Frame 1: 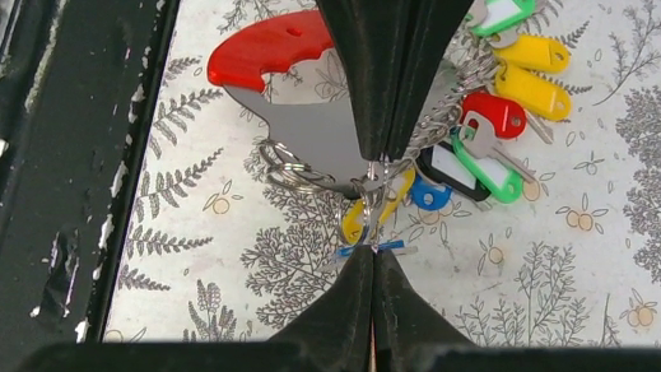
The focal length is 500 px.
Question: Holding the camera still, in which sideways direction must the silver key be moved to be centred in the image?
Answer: left

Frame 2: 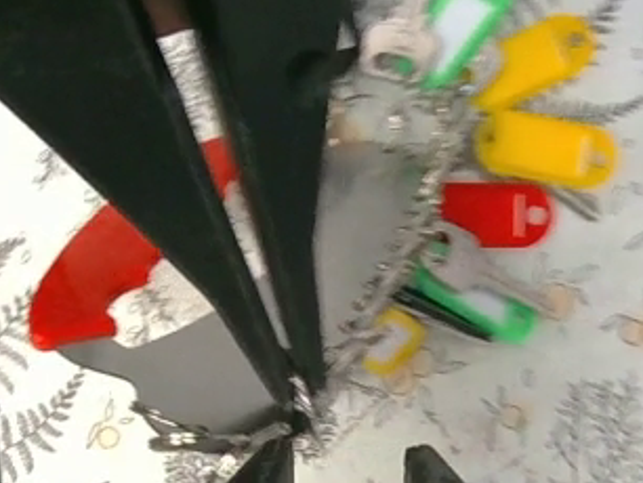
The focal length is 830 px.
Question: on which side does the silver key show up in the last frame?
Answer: right

